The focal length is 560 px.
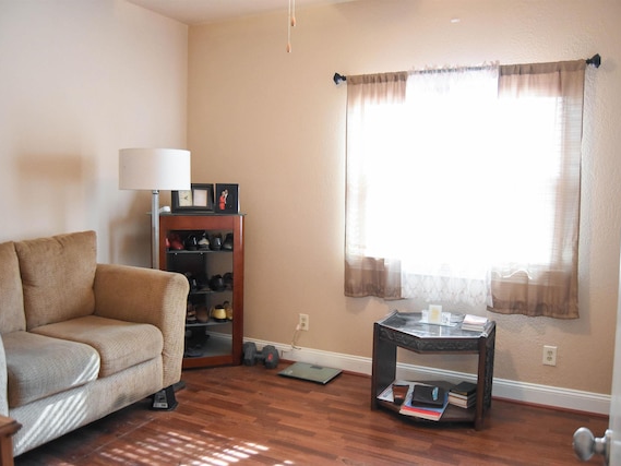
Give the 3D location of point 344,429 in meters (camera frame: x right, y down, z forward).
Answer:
(0.18, 1.06, 3.01)

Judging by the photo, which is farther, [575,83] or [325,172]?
[325,172]

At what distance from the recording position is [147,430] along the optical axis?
2.95m

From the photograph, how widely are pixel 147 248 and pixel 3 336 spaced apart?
4.79ft

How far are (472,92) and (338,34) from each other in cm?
102

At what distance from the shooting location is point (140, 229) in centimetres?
412

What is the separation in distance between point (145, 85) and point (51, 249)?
147 cm

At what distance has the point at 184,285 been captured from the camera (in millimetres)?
3255

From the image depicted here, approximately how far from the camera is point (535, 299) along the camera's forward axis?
3.28 m

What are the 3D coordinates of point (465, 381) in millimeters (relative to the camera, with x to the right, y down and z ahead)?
(969, 928, 3503)

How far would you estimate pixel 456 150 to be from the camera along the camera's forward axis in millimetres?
3431

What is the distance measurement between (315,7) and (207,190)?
148 centimetres

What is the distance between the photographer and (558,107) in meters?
3.15

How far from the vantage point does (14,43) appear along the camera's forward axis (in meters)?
3.17

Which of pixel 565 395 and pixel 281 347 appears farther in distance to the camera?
pixel 281 347

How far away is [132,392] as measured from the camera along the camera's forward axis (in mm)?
2968

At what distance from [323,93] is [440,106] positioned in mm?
846

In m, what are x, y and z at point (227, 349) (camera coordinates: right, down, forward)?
(-0.62, 0.87, 4.16)

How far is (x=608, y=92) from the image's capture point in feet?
10.1

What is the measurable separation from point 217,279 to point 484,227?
1.89m

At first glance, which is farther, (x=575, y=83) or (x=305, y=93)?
(x=305, y=93)
